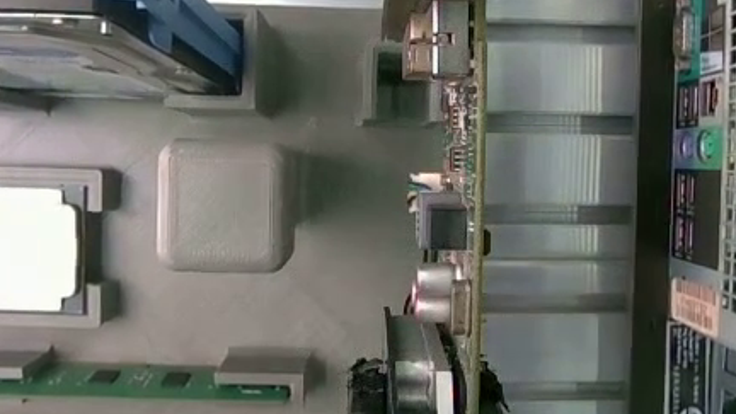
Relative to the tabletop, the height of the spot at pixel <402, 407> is 168 millimetres.
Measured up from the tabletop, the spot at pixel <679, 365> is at 17 millimetres.
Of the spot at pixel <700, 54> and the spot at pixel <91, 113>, the spot at pixel <91, 113> is lower.
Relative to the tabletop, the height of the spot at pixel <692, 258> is 37 millimetres.
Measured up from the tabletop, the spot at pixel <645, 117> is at 20 millimetres.
